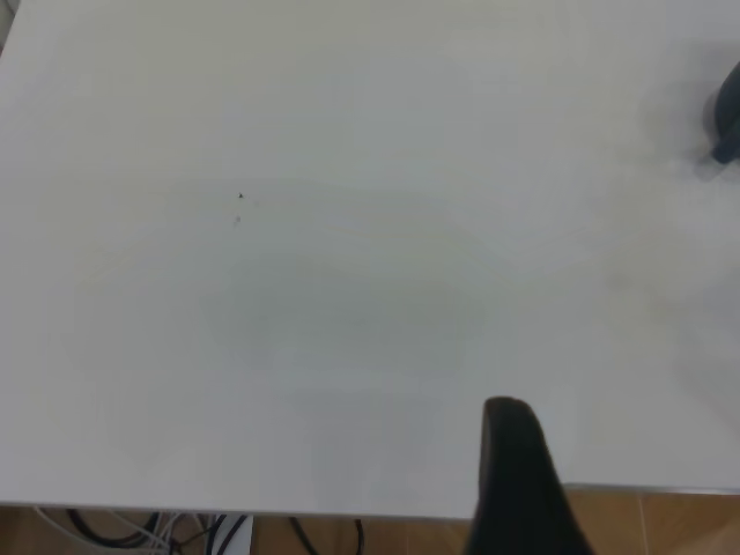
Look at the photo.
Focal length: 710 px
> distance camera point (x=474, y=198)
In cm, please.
56.6 centimeters
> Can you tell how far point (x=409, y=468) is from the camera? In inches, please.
18.7 inches
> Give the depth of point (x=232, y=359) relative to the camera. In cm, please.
50.5 centimeters
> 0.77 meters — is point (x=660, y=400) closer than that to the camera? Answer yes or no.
yes
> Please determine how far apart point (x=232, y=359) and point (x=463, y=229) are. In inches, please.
7.9 inches
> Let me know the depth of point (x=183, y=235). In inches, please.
21.5 inches
